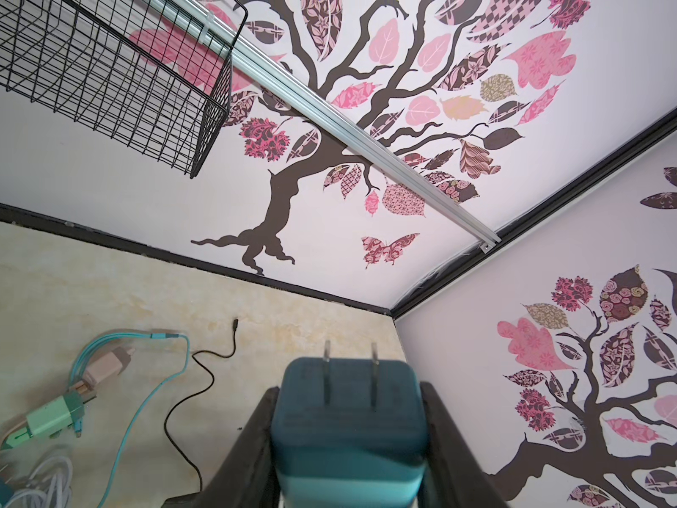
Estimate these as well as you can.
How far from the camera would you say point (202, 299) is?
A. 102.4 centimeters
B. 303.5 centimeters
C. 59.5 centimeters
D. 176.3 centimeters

C

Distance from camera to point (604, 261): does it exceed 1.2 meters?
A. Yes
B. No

B

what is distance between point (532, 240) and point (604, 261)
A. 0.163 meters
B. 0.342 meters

A

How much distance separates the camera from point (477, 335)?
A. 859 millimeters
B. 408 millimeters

A

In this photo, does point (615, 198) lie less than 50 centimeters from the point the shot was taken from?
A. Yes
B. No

B

